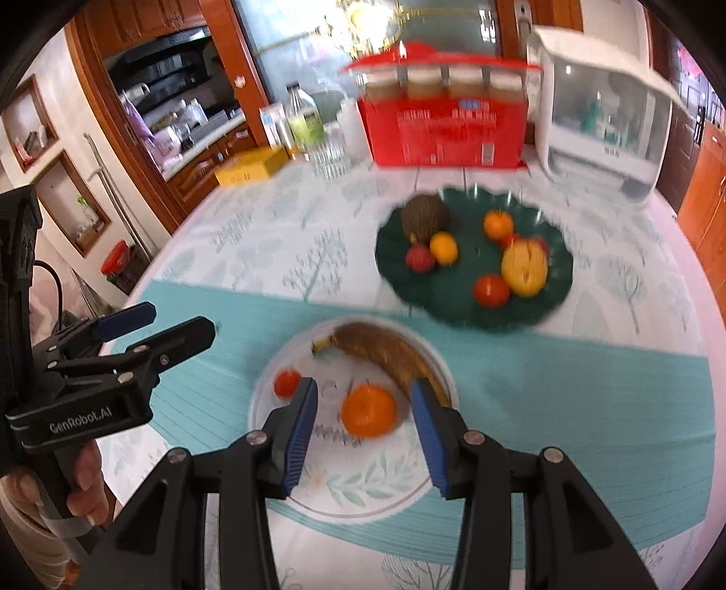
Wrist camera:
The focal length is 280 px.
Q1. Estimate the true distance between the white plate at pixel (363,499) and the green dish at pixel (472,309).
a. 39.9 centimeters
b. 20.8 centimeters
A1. b. 20.8 centimeters

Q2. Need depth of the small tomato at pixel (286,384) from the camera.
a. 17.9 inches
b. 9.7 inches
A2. b. 9.7 inches

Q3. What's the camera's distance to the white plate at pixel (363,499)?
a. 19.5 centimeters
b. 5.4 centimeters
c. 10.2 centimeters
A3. a. 19.5 centimeters

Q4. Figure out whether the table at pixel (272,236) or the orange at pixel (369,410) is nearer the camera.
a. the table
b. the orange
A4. b. the orange

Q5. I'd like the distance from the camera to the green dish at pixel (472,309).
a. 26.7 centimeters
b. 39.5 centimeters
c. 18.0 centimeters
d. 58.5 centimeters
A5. a. 26.7 centimeters

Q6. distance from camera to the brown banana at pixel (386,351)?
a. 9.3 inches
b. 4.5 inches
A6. a. 9.3 inches

